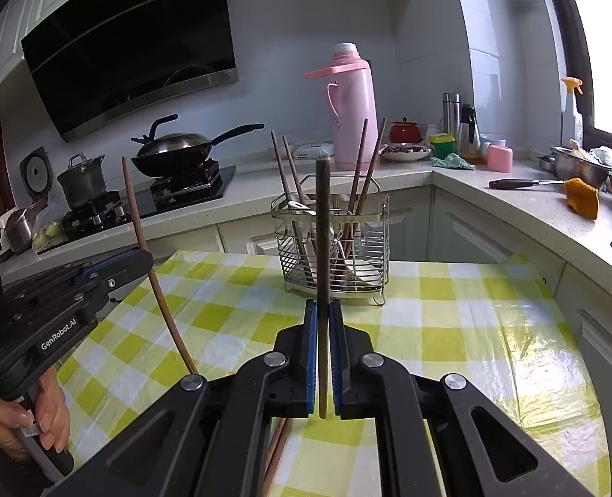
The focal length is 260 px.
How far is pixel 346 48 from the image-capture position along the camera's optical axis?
1.833ft

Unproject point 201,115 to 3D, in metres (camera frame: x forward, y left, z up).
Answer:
(0.987, 0.465, 0.575)

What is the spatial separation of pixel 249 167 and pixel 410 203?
0.621 m

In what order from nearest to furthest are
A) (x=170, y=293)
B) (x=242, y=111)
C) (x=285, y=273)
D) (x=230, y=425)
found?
(x=230, y=425) → (x=285, y=273) → (x=170, y=293) → (x=242, y=111)

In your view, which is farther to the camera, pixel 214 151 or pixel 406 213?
pixel 214 151

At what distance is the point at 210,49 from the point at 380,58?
0.765 meters

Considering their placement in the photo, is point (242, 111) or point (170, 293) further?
point (242, 111)

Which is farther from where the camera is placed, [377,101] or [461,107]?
[377,101]

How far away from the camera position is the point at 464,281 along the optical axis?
0.381 metres

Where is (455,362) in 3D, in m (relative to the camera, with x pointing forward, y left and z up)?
(0.257, -0.177, -0.138)

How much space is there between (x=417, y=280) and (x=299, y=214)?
228mm

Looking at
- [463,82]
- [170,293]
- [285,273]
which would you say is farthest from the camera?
[463,82]

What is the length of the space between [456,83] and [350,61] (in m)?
0.423

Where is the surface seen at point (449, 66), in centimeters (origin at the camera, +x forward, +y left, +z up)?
(66.9, -50.0, 64.7)

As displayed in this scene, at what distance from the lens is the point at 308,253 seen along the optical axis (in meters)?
0.389

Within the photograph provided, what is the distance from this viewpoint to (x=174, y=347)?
0.343m

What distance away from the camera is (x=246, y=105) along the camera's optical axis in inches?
39.49

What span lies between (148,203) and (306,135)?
2.392 ft

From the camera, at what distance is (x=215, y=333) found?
0.366m

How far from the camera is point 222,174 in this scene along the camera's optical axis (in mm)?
921

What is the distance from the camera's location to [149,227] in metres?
0.572

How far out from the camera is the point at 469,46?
0.535 meters

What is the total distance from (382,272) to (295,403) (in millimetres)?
314
